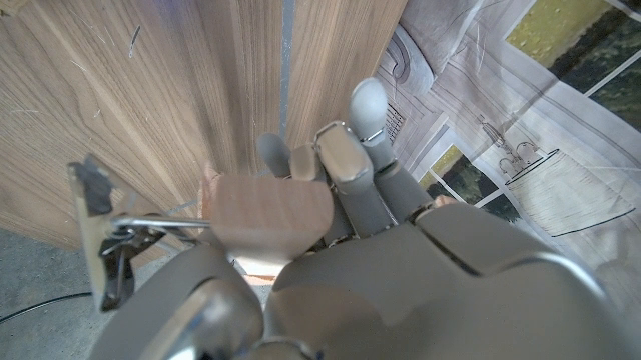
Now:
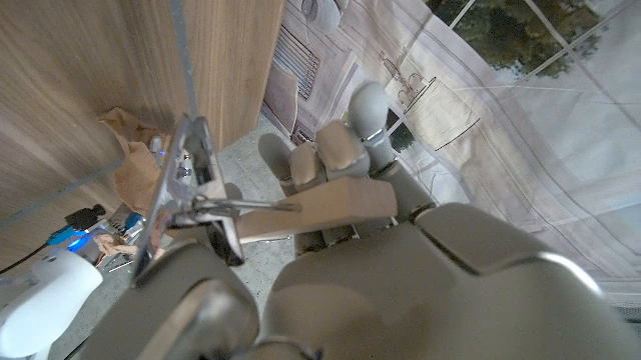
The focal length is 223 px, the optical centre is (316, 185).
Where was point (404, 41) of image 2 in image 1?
[513, 107]
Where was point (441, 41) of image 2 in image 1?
[570, 110]
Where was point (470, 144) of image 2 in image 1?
[616, 239]
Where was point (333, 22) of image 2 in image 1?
[424, 85]
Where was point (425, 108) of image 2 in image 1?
[539, 183]
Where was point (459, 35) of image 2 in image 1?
[600, 104]
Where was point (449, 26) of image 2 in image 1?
[583, 93]
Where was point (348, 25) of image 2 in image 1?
[441, 88]
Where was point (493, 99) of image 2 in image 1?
out of view
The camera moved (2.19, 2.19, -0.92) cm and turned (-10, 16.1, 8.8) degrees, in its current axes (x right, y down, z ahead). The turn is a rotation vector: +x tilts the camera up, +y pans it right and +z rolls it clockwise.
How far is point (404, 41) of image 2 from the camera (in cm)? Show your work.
Match in image 1: (513, 107)
Lens distortion: small, but non-square pixels can throw off triangulation
Estimated depth: about 41.3 cm
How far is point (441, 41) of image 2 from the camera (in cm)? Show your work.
Match in image 1: (570, 110)
Lens distortion: small, but non-square pixels can throw off triangulation
Estimated depth: about 37.5 cm
